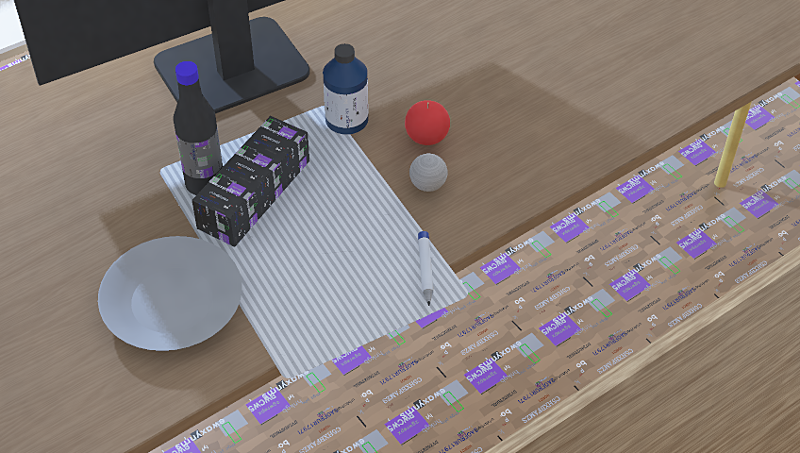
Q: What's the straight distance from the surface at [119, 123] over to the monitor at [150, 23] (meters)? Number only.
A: 0.17
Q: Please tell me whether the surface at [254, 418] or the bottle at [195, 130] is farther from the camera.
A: surface at [254, 418]
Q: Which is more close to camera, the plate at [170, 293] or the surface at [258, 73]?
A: plate at [170, 293]
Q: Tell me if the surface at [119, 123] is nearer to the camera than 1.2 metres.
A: no
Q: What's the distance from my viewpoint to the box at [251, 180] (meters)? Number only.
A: 1.83
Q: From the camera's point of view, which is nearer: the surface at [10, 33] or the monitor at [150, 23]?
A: monitor at [150, 23]
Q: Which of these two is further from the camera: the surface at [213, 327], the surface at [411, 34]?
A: surface at [411, 34]
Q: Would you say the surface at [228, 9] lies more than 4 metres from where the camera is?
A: no
